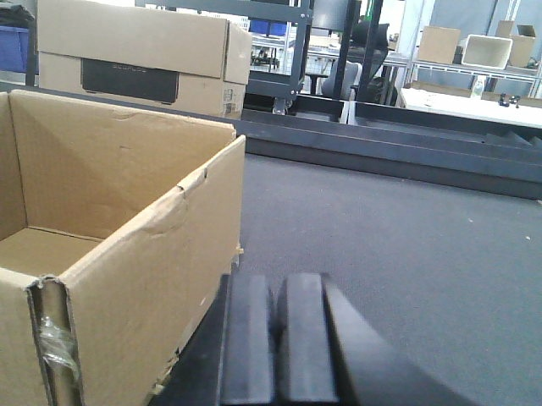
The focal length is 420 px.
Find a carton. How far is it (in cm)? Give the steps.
Location: (140, 55)
Edge pixels: (38, 41), (249, 71)
Size in pixels = sqrt((249 - 38)^2 + (71 - 41)^2) = 213 px
True size ≈ 53.9 cm
Distance = focal length * true size / size in pixels = 420 * 53.9 / 213 = 106.3 cm
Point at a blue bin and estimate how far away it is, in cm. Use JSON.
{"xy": [13, 37], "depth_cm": 161.7}
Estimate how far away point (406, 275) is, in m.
0.602
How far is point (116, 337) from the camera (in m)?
0.268
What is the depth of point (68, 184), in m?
0.557
